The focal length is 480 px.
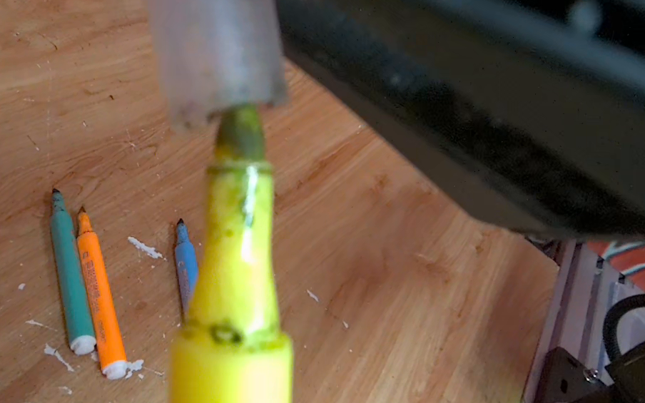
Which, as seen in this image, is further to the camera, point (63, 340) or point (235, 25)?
point (63, 340)

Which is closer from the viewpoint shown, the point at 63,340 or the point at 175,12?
the point at 175,12

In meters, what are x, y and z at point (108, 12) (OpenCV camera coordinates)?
(-0.232, -0.191, 0.504)

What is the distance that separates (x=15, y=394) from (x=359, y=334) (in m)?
0.255

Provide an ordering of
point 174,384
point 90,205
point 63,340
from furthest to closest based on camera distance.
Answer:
point 90,205 → point 63,340 → point 174,384

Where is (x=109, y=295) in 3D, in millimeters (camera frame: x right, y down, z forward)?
(-137, 56, 285)

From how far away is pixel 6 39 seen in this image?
15.86 inches

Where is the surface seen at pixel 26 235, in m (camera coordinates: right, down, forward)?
(-0.201, 0.020, 0.293)

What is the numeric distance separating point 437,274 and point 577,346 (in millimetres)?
155

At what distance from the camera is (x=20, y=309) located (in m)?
0.259

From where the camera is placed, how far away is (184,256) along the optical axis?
0.336 m

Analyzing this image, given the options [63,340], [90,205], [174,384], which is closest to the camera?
[174,384]

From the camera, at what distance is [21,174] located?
1.053ft

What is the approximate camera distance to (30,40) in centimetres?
41.6

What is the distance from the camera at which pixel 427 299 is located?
45.9cm

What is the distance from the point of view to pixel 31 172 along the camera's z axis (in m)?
0.327

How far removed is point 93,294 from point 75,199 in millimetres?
88

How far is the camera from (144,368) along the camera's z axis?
27.8 centimetres

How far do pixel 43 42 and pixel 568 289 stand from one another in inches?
23.15

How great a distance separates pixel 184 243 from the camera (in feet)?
1.121

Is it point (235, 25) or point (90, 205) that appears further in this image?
point (90, 205)

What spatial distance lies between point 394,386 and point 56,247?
0.871ft

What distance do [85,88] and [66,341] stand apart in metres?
0.240
